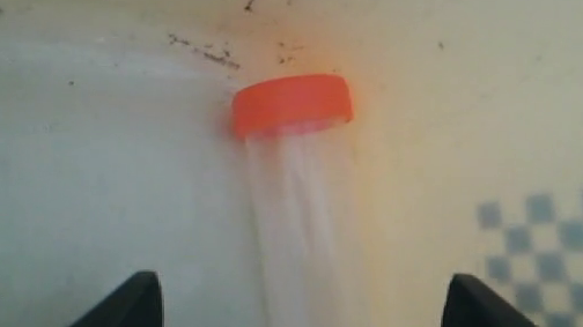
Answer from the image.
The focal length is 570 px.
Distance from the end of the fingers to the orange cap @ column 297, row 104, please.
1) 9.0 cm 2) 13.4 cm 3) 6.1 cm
3
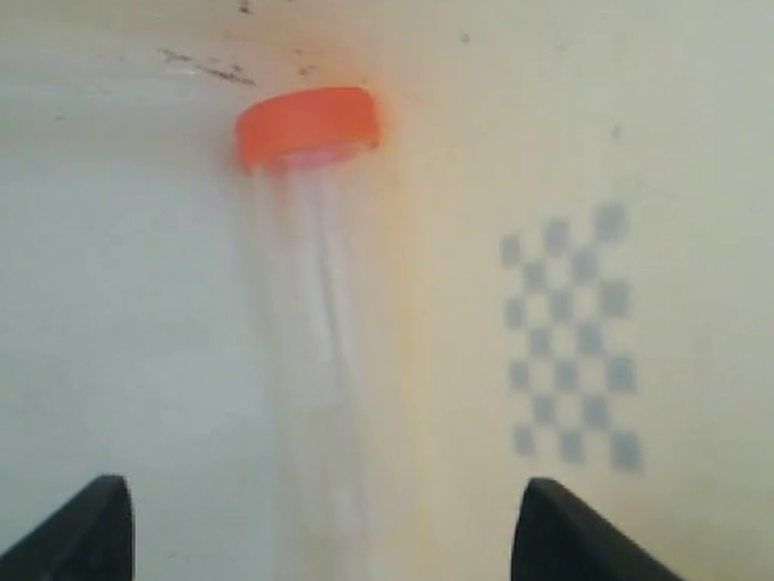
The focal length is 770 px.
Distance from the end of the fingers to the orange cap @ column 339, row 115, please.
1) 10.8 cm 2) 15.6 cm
1
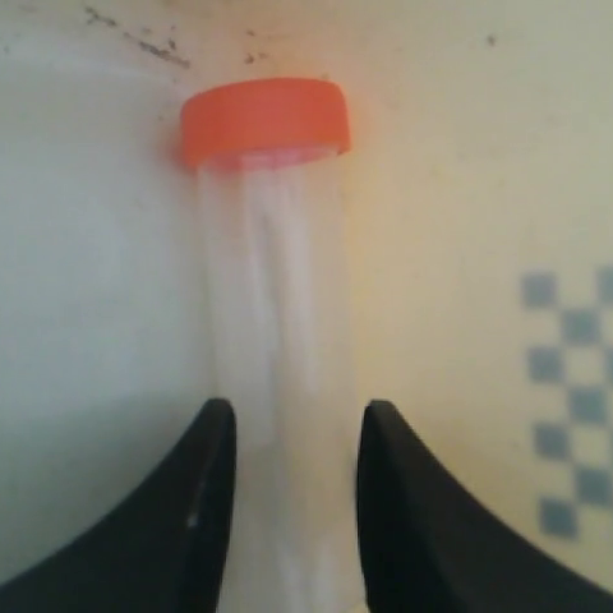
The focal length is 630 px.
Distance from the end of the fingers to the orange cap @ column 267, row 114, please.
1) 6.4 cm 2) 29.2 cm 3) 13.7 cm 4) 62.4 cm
1
